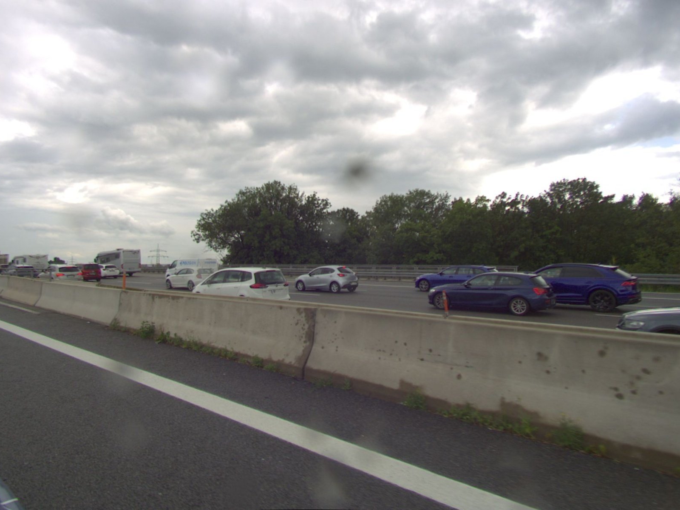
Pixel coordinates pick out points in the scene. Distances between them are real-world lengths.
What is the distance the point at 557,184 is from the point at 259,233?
2043 inches

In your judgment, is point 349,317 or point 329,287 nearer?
point 349,317

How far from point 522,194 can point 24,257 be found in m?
72.6

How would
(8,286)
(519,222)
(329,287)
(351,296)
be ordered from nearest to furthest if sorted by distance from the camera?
(8,286)
(351,296)
(329,287)
(519,222)

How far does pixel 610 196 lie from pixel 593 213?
33.9 feet

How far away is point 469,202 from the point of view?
77.3m

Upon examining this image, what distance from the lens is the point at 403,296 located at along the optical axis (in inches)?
844

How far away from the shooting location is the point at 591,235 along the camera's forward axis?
7741cm

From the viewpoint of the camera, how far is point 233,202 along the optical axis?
75.9 metres

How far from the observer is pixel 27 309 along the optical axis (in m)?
12.1

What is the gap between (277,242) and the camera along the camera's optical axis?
7336 cm

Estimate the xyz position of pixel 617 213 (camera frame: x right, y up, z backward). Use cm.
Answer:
(4599, 668, -7399)

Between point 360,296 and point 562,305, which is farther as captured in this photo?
point 360,296

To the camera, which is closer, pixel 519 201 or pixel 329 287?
pixel 329 287

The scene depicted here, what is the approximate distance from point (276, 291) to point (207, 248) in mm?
64359

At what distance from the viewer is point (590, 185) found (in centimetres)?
7403

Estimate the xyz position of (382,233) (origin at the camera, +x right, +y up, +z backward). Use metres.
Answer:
(7.12, 3.55, -73.03)

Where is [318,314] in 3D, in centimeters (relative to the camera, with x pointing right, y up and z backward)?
(-55, -144, -1052)

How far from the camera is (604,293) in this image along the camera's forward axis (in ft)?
50.0

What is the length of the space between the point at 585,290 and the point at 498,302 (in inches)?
135

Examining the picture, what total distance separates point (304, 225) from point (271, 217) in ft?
24.5

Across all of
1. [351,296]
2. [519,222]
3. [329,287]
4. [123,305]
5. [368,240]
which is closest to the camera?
[123,305]

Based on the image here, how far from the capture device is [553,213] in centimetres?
7335
